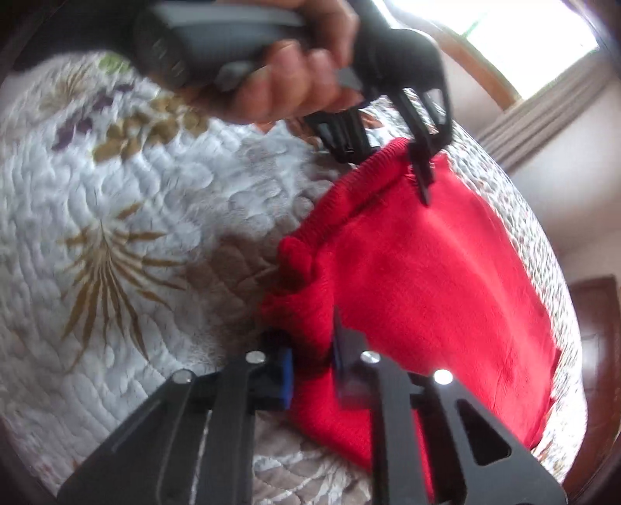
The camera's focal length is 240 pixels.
Prompt: Is the surface at x=163, y=173 more distant from the camera than 4 inches?
Response: yes

Prompt: depth from camera for the surface at x=258, y=250
I need it in inches. Number only.
Response: 5.8

Prompt: The surface at x=376, y=91 is how far from the camera? I need it in inches. Number only.
Response: 5.1

Prompt: In this picture, how far from the camera is the surface at x=280, y=309? I need it in inches. Number only.
Response: 4.0

Prompt: In this photo, does the surface at x=344, y=248 lie less than 4 inches from the point the shot was taken from?
Response: no

Prompt: Checking: how far is the surface at x=352, y=402 from my camera right now? I need it in inches. Number only.
Response: 2.8

Prompt: The surface at x=325, y=406: less than 2 inches from camera?
Response: no

